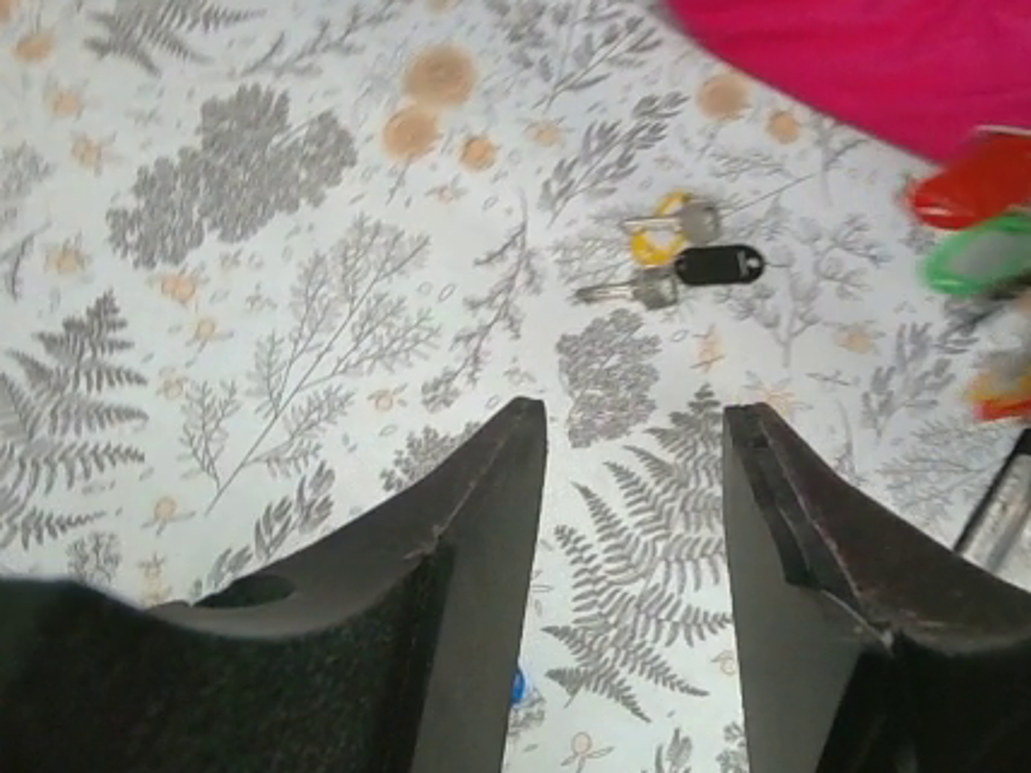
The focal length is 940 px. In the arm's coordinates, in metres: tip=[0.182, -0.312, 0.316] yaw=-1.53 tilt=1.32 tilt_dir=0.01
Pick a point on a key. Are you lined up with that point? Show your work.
Key: pixel (702, 263)
Spot straight below the gripper: (555, 630)
Error right in the image ≈ 0.069 m
Error up in the image ≈ 0.184 m
Image right, in the arm's axes = (cos(yaw), sin(yaw)) = (cos(-1.53), sin(-1.53)) = (0.041, -0.999)
Image up, in the arm's axes = (-sin(yaw), cos(yaw)) = (0.999, 0.041)
Move = error right * image right + error up * image up = 0.069 * (0.041, -0.999) + 0.184 * (0.999, 0.041) = (0.187, -0.061) m
Target = tip + move = (0.182, -0.312) + (0.187, -0.061) = (0.369, -0.373) m
Length of the move = sqrt(0.187^2 + (-0.061)^2) = 0.197 m
Lined up (within 0.02 m)? 0.197 >= 0.02, so no
